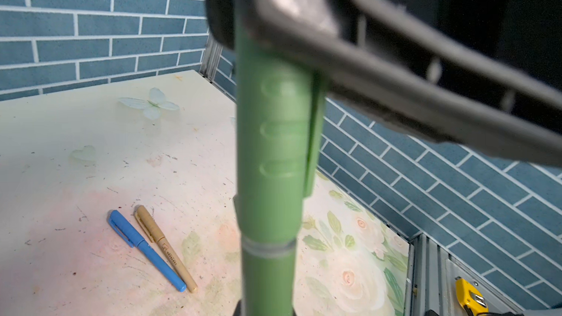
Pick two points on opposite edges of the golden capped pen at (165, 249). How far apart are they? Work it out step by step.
Physical size ≈ 13.4 cm
Edge pixels: (136, 207), (194, 292)
Apparent size = √((194 - 136)² + (292 - 207)²) = 103 px
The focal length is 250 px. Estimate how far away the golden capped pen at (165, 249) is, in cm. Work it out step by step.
Depth = focal length × physical size / apparent size = 250 × 13.4 / 103 = 32.5 cm
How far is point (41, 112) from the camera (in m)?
0.402
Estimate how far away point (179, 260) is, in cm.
32.9
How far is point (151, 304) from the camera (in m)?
0.291
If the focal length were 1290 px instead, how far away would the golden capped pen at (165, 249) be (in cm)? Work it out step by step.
Depth = focal length × physical size / apparent size = 1290 × 13.4 / 103 = 167.8 cm
